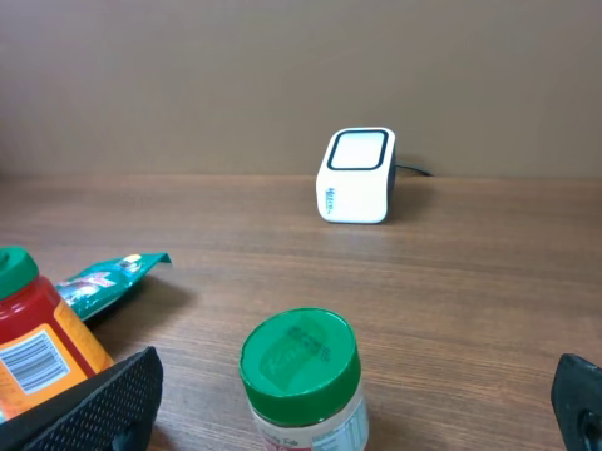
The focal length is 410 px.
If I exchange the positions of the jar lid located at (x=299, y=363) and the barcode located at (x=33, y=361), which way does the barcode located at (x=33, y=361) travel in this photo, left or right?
Right.

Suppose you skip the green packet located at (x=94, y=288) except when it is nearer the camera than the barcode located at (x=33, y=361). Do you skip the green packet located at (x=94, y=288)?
Yes.

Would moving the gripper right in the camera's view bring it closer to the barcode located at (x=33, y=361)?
No.

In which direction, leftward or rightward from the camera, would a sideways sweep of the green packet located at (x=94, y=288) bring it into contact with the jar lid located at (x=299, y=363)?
Rightward.

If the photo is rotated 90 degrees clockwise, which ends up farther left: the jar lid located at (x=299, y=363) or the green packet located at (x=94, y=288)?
The jar lid.

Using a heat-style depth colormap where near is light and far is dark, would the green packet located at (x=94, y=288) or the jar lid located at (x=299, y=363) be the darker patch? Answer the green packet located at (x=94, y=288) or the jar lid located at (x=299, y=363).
The green packet.

